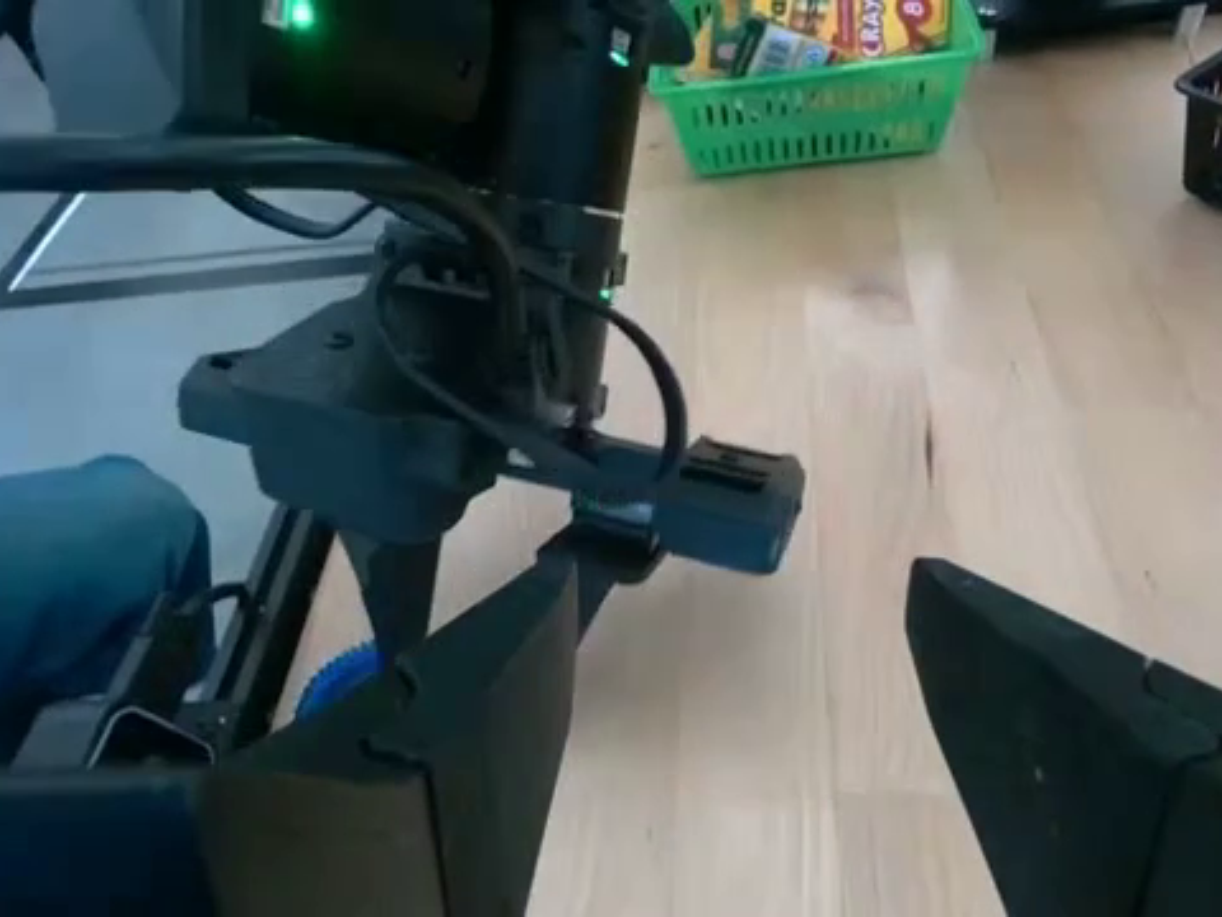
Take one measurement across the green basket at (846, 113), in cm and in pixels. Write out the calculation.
Real span ~ 13.6 cm
Edge pixels: (680, 136), (967, 69)
Span in the image = sqrt((967 - 680)**2 + (136 - 69)**2) = 295 px
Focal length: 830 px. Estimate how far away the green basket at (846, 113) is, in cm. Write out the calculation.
Distance from the camera = focal length * real span / span in the image = 830 * 13.6 / 295 = 38.3 cm
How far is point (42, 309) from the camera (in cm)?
189.5
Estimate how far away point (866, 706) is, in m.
0.26
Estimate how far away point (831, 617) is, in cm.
27.4
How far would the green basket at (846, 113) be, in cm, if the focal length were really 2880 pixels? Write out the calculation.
Distance from the camera = focal length * real span / span in the image = 2880 * 13.6 / 295 = 132.8 cm
